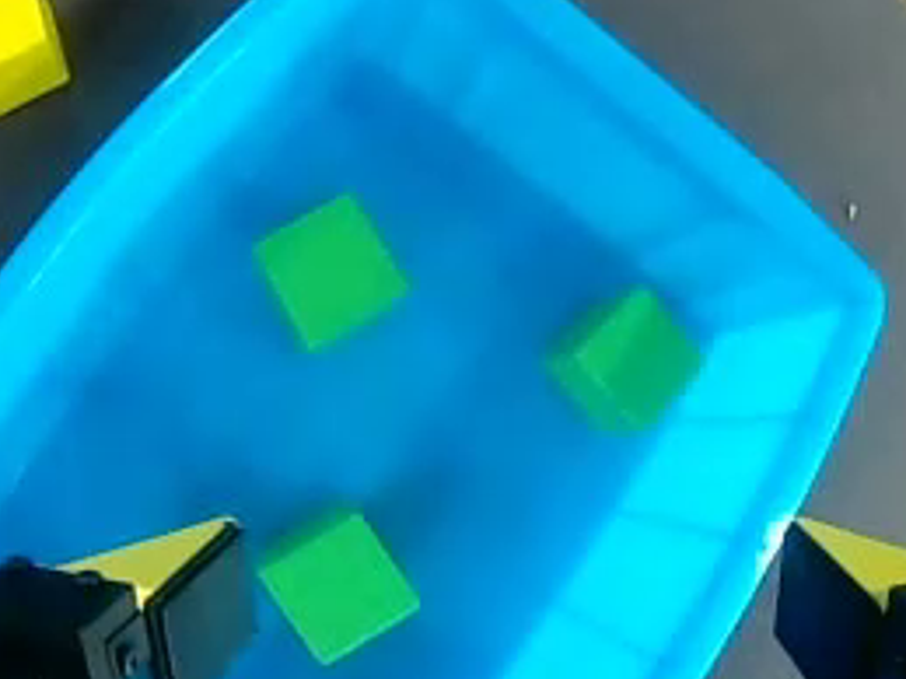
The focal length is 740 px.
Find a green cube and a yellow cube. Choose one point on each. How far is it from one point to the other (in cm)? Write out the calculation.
Green cube: pixel (327, 264), depth ~ 17.3 cm
Yellow cube: pixel (8, 54), depth ~ 16.2 cm
Gap across the image ~ 11.6 cm
Depth gap = 17.3 - 16.2 = 1.1 cm
Distance = sqrt(gap across the image**2 + depth gap**2) = sqrt(11.6**2 + 1.1**2) = 11.7 cm
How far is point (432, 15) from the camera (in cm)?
18.3
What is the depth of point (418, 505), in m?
0.197
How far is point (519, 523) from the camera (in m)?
0.203
